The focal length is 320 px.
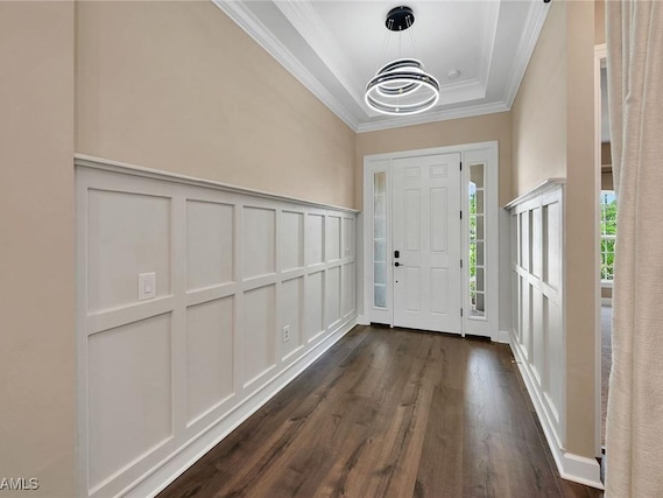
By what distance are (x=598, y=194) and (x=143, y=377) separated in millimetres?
2493

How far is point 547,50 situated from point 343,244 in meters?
2.59

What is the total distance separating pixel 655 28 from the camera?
2.14ft

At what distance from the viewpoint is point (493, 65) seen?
9.60ft

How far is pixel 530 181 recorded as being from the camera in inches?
104

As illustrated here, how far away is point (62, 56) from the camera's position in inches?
46.2

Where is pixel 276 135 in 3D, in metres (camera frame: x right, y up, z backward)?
(-0.46, 0.94, -2.63)

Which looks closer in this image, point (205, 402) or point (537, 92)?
point (205, 402)

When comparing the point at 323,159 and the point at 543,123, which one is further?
the point at 323,159

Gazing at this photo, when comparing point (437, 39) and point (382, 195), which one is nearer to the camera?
point (437, 39)

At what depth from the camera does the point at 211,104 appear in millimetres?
1963

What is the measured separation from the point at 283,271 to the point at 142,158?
1415mm

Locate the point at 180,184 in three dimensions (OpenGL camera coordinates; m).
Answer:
(-0.81, 0.34, -1.69)

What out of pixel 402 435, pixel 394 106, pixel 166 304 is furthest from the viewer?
pixel 394 106

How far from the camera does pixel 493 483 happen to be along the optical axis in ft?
5.32

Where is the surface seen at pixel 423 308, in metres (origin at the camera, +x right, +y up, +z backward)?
(1.21, -0.78, -4.14)

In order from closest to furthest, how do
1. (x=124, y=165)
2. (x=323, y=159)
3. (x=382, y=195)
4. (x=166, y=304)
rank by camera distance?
(x=124, y=165) → (x=166, y=304) → (x=323, y=159) → (x=382, y=195)

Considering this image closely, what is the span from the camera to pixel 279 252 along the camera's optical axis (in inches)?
103

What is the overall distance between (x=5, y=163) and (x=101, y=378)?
0.90 m

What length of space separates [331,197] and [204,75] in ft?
6.53

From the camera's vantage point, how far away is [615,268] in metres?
0.76

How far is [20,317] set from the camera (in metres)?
1.06

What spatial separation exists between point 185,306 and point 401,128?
357 centimetres
